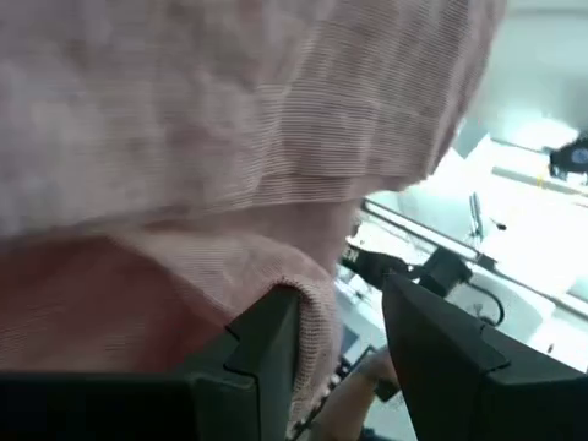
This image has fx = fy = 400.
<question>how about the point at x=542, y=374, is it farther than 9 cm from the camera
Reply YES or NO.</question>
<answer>NO</answer>
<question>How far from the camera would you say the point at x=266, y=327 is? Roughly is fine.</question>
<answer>Approximately 7 cm.</answer>
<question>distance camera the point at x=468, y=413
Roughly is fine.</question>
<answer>Approximately 6 cm.</answer>
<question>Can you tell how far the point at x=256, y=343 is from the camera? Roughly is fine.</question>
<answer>The depth is 7 cm.</answer>
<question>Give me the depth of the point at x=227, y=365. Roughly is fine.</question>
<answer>Around 6 cm.</answer>
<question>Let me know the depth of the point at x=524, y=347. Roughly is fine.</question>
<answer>6 cm or so.</answer>
